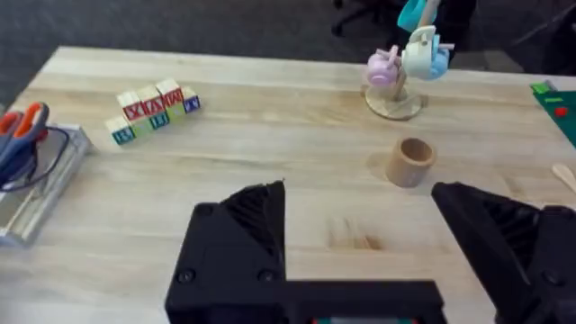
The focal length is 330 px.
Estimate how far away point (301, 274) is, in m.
0.415
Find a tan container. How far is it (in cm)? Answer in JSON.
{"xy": [412, 158], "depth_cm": 49.4}
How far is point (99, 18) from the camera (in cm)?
232.0
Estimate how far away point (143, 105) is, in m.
0.512
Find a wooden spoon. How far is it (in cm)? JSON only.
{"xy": [561, 170], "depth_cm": 52.3}
